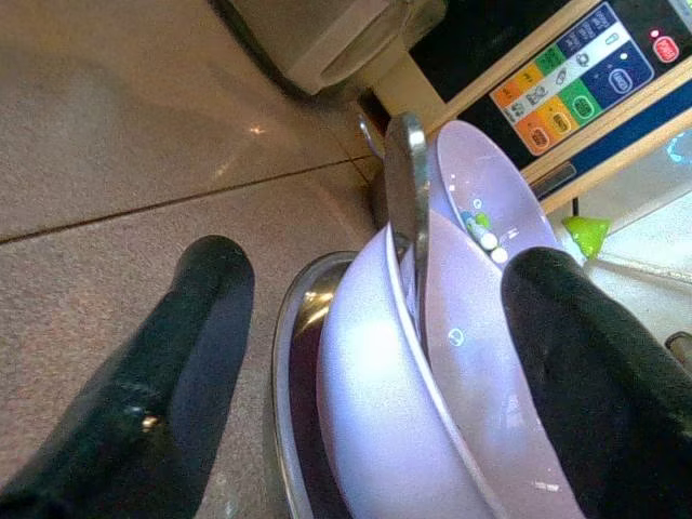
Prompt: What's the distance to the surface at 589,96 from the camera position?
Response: I'd say 34.0 cm.

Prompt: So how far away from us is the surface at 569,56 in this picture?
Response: Roughly 33.6 cm from the viewpoint.

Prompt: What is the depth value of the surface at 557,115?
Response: 35.1 cm or so.

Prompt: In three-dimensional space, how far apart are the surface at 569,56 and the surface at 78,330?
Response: That's roughly 37.4 cm.

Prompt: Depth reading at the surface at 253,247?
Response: It's about 18.4 cm away.

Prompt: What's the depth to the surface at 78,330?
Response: It's roughly 11.5 cm from the lens.

